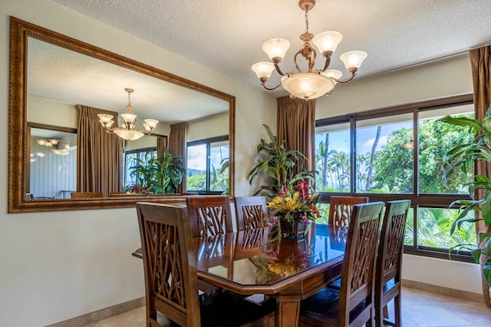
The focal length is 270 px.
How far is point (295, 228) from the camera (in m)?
2.086
